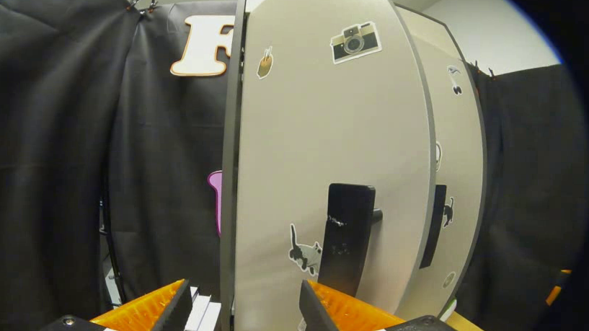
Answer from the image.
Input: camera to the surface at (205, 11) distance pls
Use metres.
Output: 0.596 m
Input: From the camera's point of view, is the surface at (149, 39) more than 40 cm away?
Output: Yes
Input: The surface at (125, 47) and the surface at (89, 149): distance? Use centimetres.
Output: 41.3 cm
